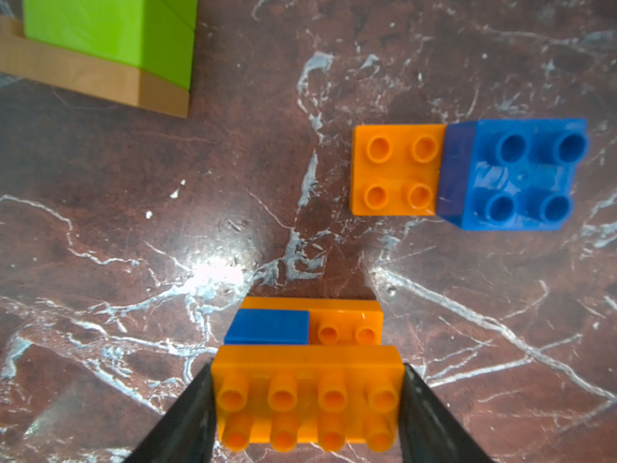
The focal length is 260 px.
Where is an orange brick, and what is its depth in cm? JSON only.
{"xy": [397, 153], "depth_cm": 9.5}
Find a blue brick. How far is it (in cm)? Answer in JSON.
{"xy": [508, 168], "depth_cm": 7.9}
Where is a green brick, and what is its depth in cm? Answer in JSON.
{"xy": [135, 32], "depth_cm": 7.0}
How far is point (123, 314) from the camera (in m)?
0.129
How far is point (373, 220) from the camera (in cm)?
11.4
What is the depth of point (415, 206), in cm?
9.8
